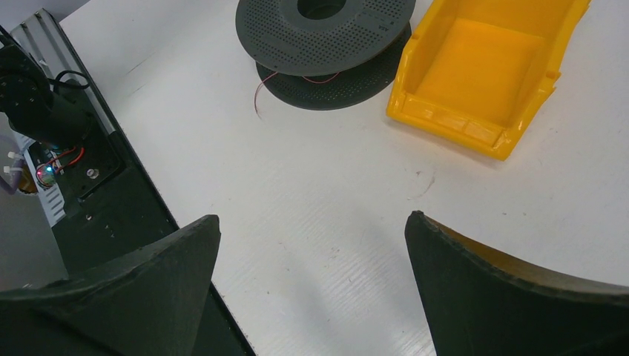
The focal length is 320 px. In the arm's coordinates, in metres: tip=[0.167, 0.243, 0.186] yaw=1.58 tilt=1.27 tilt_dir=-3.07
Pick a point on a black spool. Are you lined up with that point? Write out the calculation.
Black spool: at (311, 38)
Spot straight below the gripper: (351, 266)
Gap right in the image ≈ -0.024 m
Gap up in the image ≈ 0.219 m
Image right, in the arm's axes = (cos(yaw), sin(yaw)) = (cos(1.58), sin(1.58)) = (-0.009, 1.000)
Image up, in the arm's axes = (-sin(yaw), cos(yaw)) = (-1.000, -0.009)
Move = gap right × image right + gap up × image up = -0.024 × (-0.009, 1.000) + 0.219 × (-1.000, -0.009) = (-0.219, -0.026) m
New position = tip + move = (0.167, 0.243) + (-0.219, -0.026) = (-0.052, 0.217) m
Length of the move = √((-0.219)² + (-0.026)²) = 0.221 m
Lined up (within 0.02 m)? 0.221 ≥ 0.02, so no
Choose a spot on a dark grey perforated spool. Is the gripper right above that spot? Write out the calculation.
Dark grey perforated spool: at (361, 81)
Spot straight below the gripper: (351, 266)
Gap right in the image ≈ 0.022 m
Gap up in the image ≈ 0.210 m
Image right, in the arm's axes = (cos(yaw), sin(yaw)) = (cos(1.58), sin(1.58)) = (-0.009, 1.000)
Image up, in the arm's axes = (-sin(yaw), cos(yaw)) = (-1.000, -0.009)
Move = gap right × image right + gap up × image up = 0.022 × (-0.009, 1.000) + 0.210 × (-1.000, -0.009) = (-0.210, 0.020) m
New position = tip + move = (0.167, 0.243) + (-0.210, 0.020) = (-0.043, 0.263) m
Length of the move = √((-0.210)² + 0.020²) = 0.211 m
Lined up (within 0.02 m)? 0.211 ≥ 0.02, so no
